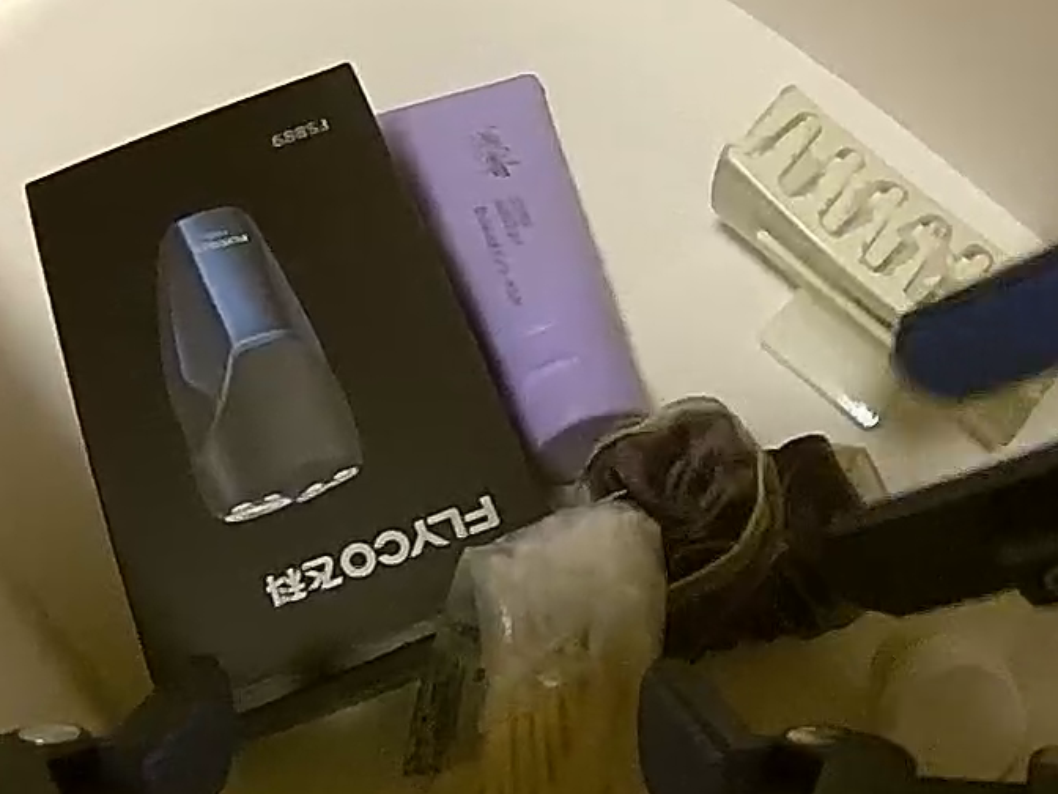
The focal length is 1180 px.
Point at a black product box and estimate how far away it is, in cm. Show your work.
Position in the image: (292, 415)
Edge pixels: (92, 477), (471, 330)
Apparent size = sqrt((471 - 92)**2 + (477 - 330)**2) = 407 px
Real size ~ 7.8 cm
Depth = focal length * real size / apparent size = 1180 * 7.8 / 407 = 22.6 cm
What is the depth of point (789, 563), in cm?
20.6
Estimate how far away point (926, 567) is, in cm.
14.4
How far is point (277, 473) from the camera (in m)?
0.215
